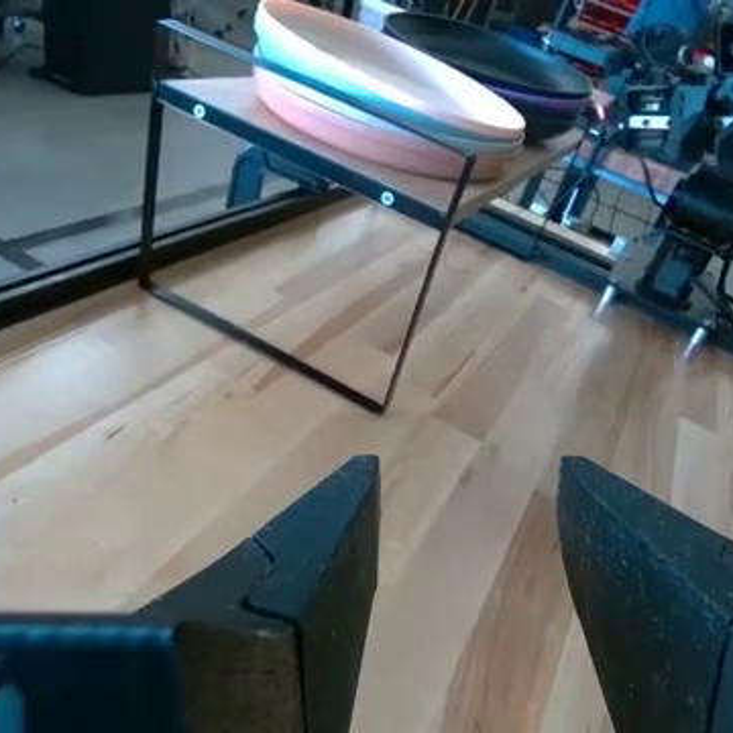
Question: To point the jaws dead-on at the peach-pink plate @ 353,60, how much should they move horizontally and vertically in the end effector's frame?
Answer: 1.8 inches to the left, 3.6 inches up

